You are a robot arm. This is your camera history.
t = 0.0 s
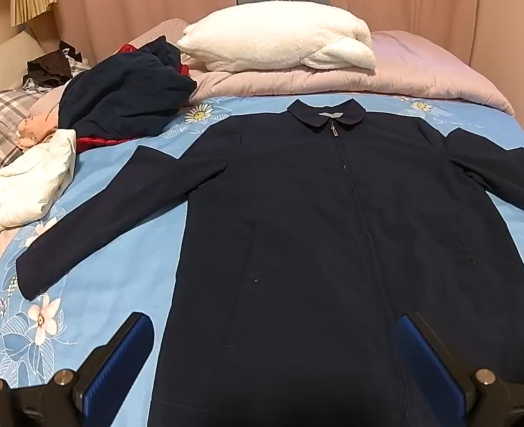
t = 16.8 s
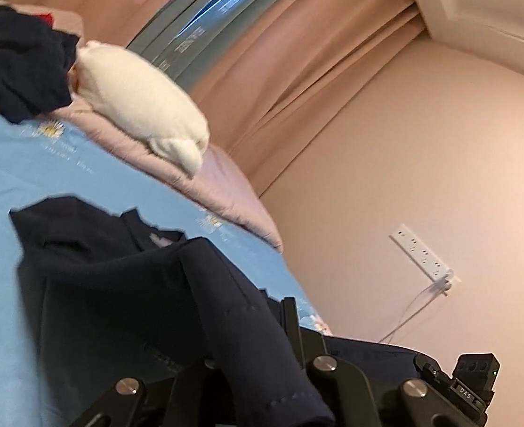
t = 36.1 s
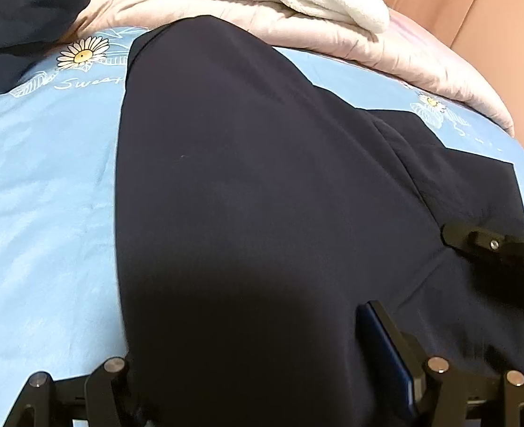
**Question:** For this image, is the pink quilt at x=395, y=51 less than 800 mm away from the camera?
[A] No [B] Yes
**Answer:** B

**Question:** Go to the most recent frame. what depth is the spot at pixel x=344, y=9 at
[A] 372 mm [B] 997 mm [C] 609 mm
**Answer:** A

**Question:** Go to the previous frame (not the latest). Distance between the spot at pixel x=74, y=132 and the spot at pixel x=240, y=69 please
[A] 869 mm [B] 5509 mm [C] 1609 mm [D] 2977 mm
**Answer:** A

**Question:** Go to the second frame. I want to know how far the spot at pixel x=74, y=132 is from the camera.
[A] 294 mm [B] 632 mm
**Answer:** B

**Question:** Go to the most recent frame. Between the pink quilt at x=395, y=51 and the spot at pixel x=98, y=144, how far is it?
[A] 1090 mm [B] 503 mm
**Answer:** B

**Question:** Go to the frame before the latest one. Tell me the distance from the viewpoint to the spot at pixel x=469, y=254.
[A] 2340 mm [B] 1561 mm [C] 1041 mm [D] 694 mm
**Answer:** C

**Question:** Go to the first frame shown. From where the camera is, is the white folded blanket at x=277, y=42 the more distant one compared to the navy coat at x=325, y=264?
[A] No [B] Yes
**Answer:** B

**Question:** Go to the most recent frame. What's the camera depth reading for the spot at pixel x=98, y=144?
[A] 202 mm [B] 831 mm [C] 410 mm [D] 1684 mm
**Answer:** A

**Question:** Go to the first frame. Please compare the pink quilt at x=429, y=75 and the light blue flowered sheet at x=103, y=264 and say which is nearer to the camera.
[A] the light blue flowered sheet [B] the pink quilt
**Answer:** A

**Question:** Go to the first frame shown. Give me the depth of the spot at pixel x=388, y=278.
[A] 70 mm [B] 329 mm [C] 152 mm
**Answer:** B

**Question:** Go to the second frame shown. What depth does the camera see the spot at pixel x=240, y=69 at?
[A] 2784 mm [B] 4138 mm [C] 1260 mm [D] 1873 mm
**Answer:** C

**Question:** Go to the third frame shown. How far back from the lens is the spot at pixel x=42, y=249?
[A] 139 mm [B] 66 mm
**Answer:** A

